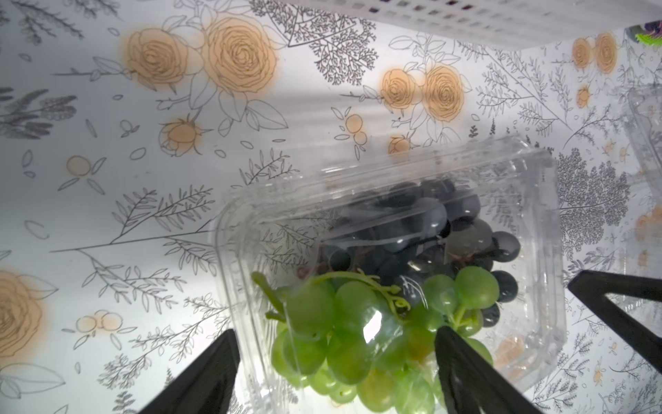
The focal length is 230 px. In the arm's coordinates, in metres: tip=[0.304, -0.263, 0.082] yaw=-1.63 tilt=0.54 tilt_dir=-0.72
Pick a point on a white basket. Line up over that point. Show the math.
White basket: pixel (500, 23)
Where the gripper would land: (301, 281)
Offset right in the image ≈ 0.114 m
Offset up in the image ≈ 0.151 m
Image right, in the arm's axes = (cos(yaw), sin(yaw)) = (cos(-1.63), sin(-1.63)) = (-0.059, -0.998)
Image up, in the arm's axes = (-sin(yaw), cos(yaw)) = (0.998, -0.059)
Move = offset right × image right + offset up × image up = 0.114 × (-0.059, -0.998) + 0.151 × (0.998, -0.059) = (0.144, -0.123) m
Goal = tip + move = (0.304, -0.263) + (0.144, -0.123) = (0.448, -0.386) m
Distance to move = √(0.144² + (-0.123)²) = 0.189 m
Already lined up (within 0.02 m)? 0.189 ≥ 0.02, so no
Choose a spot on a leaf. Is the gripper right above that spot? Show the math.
Leaf: pixel (203, 88)
Where the gripper would land: (301, 281)
Offset right in the image ≈ -0.055 m
Offset up in the image ≈ 0.111 m
Image right, in the arm's axes = (cos(yaw), sin(yaw)) = (cos(-1.63), sin(-1.63)) = (-0.059, -0.998)
Image up, in the arm's axes = (-sin(yaw), cos(yaw)) = (0.998, -0.059)
Move = offset right × image right + offset up × image up = -0.055 × (-0.059, -0.998) + 0.111 × (0.998, -0.059) = (0.114, 0.048) m
Goal = tip + move = (0.304, -0.263) + (0.114, 0.048) = (0.418, -0.215) m
Distance to move = √(0.114² + 0.048²) = 0.124 m
Lined up (within 0.02 m)? 0.124 ≥ 0.02, so no
